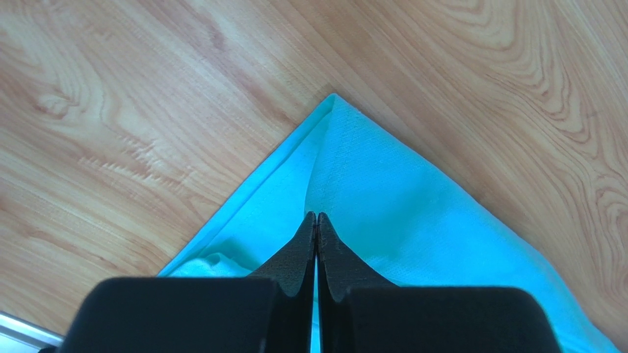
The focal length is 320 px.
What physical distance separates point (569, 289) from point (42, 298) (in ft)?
1.46

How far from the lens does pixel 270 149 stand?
20.6 cm

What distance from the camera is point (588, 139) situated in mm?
230

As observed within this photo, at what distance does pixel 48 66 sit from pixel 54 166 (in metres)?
0.06

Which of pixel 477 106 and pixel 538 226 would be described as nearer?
pixel 477 106

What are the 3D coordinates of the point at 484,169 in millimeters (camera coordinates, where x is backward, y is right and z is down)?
(-230, 121, -7)

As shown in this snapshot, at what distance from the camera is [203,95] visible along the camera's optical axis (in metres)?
0.19

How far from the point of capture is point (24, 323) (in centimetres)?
24.2

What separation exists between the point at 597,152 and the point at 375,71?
185 millimetres

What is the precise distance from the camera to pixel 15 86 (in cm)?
17.4

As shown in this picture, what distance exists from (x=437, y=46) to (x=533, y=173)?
12.5 centimetres

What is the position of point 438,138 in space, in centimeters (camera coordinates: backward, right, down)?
(-21.6, 8.2, -2.8)

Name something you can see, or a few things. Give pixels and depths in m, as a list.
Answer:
- cloth [413,213]: 0.221 m

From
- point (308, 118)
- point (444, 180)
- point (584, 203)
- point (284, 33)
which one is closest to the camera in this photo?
point (284, 33)

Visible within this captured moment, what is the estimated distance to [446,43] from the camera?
0.19 meters

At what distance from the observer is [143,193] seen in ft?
0.68

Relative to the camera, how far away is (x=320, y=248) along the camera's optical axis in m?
0.10
